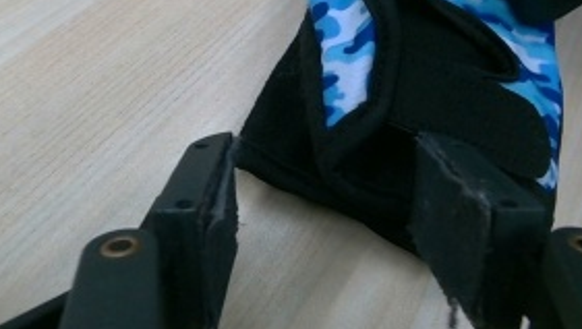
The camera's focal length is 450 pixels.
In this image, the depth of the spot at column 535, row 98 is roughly 12.2cm.
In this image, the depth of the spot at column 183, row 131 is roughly 13.6cm.
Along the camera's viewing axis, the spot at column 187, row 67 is 14.6cm out.
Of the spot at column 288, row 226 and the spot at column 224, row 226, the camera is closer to the spot at column 224, row 226.
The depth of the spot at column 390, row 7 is 11.0cm.
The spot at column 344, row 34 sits 11.3cm from the camera.
